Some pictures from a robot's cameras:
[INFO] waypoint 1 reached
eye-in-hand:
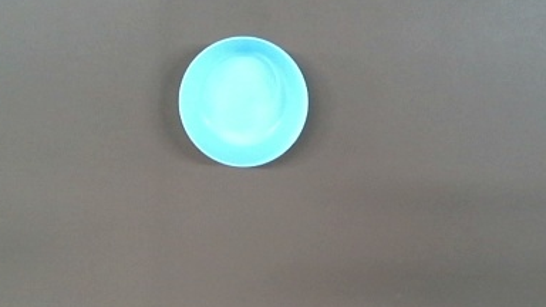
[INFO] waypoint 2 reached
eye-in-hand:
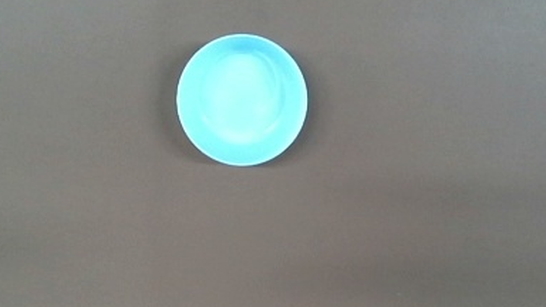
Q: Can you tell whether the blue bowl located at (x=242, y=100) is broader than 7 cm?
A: Yes.
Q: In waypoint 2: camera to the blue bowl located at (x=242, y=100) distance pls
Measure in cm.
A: 54.8
